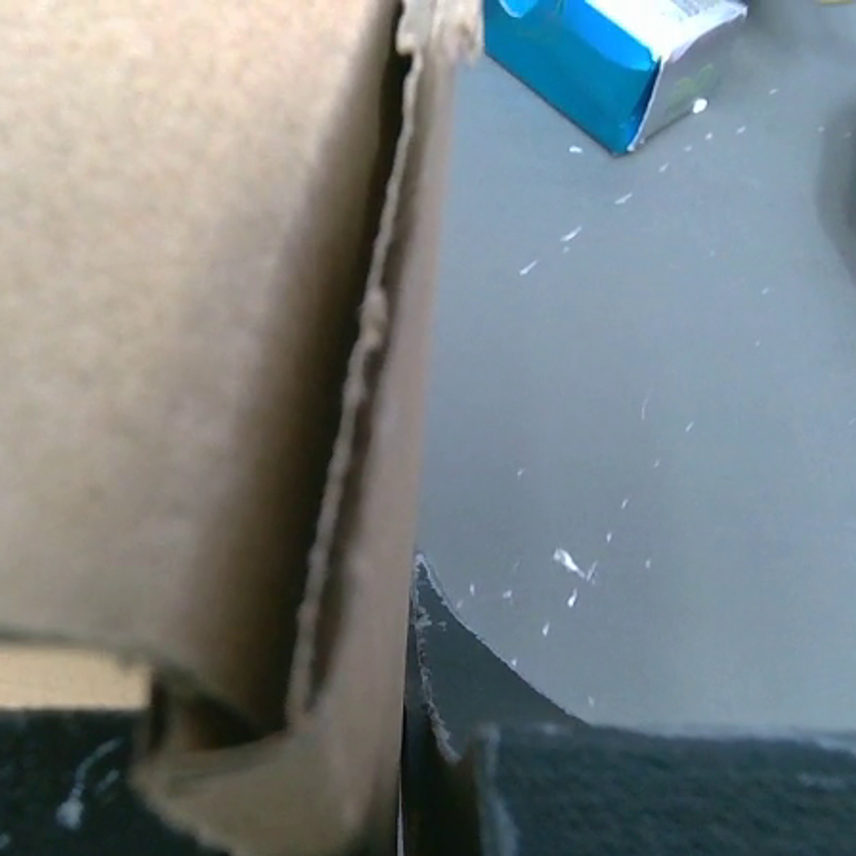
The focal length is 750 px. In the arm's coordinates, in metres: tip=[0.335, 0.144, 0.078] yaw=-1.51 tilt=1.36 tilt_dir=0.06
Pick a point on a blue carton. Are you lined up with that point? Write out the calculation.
Blue carton: at (623, 67)
Where the gripper would land if lowered straight down: (394, 645)
Error right in the picture ≈ 0.080 m
Error up in the picture ≈ 0.192 m
Picture right, in the arm's axes = (cos(yaw), sin(yaw)) = (cos(-1.51), sin(-1.51)) = (0.061, -0.998)
Picture up, in the arm's axes = (-sin(yaw), cos(yaw)) = (0.998, 0.061)
Move = error right × picture right + error up × picture up = 0.080 × (0.061, -0.998) + 0.192 × (0.998, 0.061) = (0.196, -0.068) m
Target = tip + move = (0.335, 0.144) + (0.196, -0.068) = (0.531, 0.076) m
Distance to move = √(0.196² + (-0.068)²) = 0.207 m
Lined up (within 0.02 m)? 0.207 ≥ 0.02, so no
